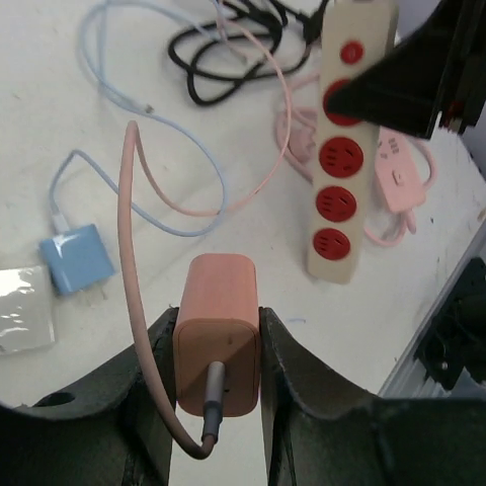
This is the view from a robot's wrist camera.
Slicing the image top to bottom at a point between the plug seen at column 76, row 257 and the beige power strip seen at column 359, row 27, would the beige power strip be in the left or right half?
Answer: right
If objects are stored in an array ordered by image column, with index 0 at the left, which gets index 0: the beige power strip or the plug?
Answer: the plug
If this photo were flipped upside down, would the beige power strip appear below the plug?
Answer: yes
